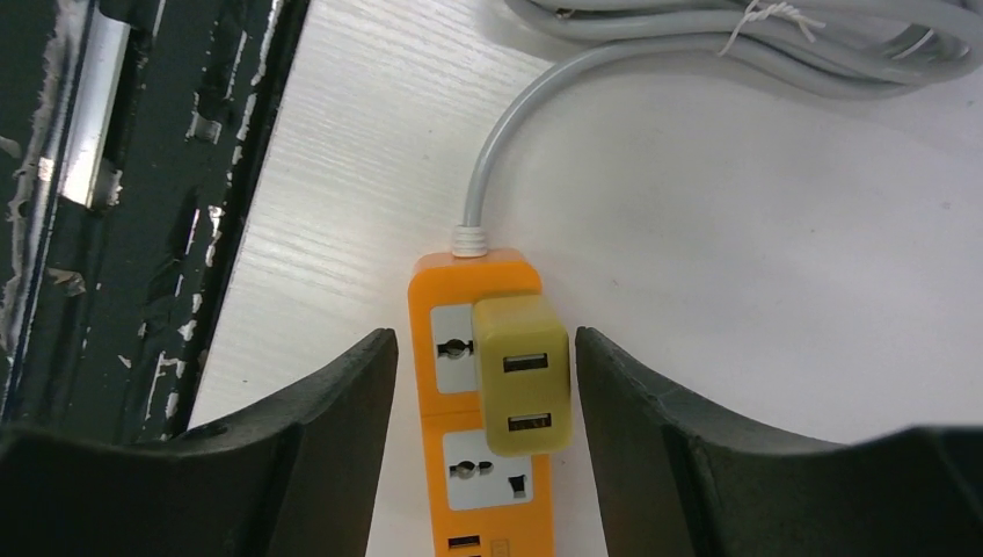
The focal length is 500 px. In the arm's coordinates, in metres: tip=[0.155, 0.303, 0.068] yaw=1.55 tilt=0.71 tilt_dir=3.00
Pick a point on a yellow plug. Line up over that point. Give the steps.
Yellow plug: at (521, 333)
Where the gripper would land: (483, 336)
Error right in the picture ≈ 0.009 m
Error up in the picture ≈ 0.004 m
Picture right, in the arm's axes = (cos(yaw), sin(yaw)) = (cos(1.55), sin(1.55)) = (0.021, 1.000)
Picture up, in the arm's axes = (-sin(yaw), cos(yaw)) = (-1.000, 0.021)
Move = error right · picture right + error up · picture up = 0.009 · (0.021, 1.000) + 0.004 · (-1.000, 0.021) = (-0.004, 0.009) m
Goal = tip + move = (0.155, 0.303) + (-0.004, 0.009) = (0.151, 0.312) m
Distance to move = √((-0.004)² + 0.009²) = 0.010 m
Lined up before the move (within 0.02 m)? 0.010 < 0.02, so yes
